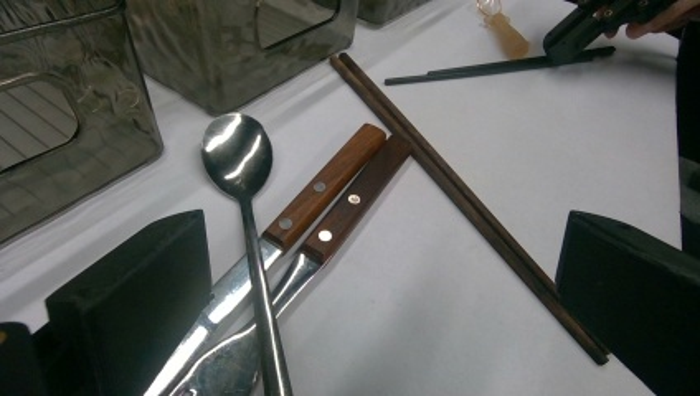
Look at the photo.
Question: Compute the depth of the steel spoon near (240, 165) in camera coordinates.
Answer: ~18.3 centimetres

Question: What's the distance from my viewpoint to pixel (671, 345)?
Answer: ~6.1 centimetres

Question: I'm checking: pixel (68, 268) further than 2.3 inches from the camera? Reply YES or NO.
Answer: YES

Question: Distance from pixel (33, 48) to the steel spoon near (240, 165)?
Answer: ~8.8 centimetres

